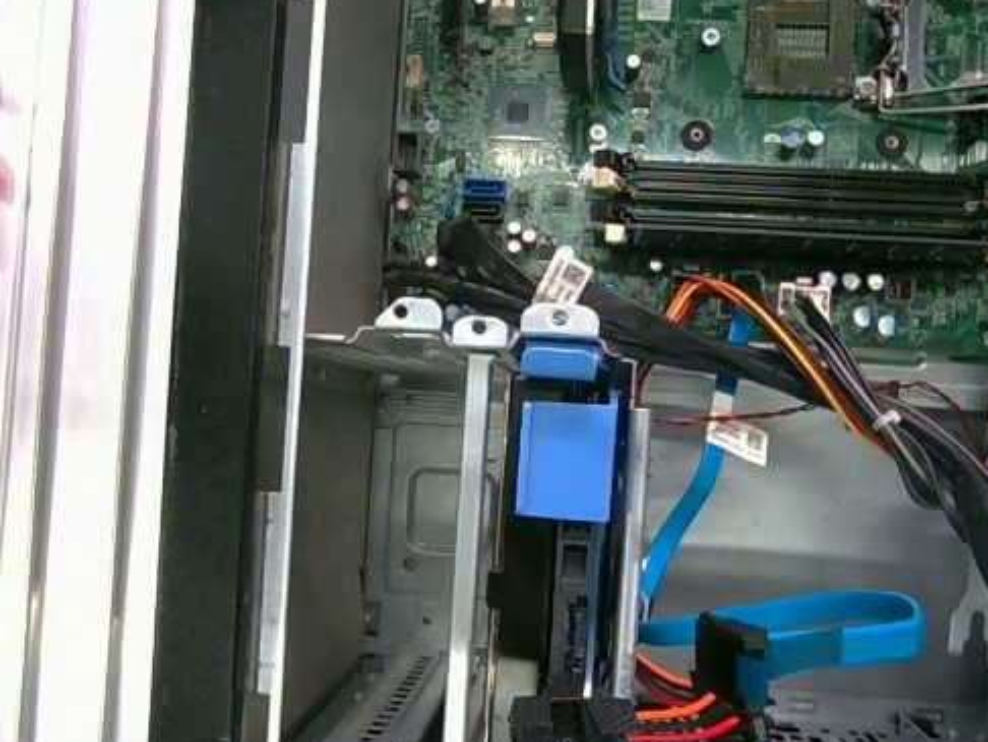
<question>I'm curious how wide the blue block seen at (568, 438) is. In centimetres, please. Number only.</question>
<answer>2.1</answer>
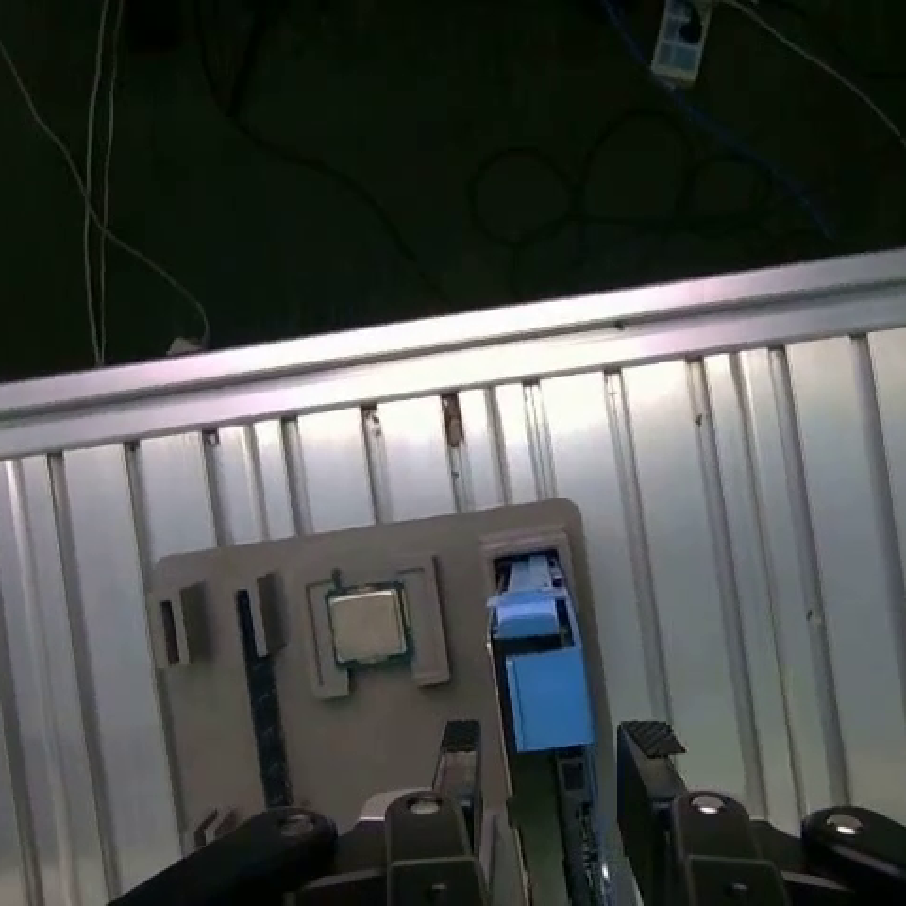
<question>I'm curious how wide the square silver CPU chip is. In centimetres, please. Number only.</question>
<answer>3.3</answer>
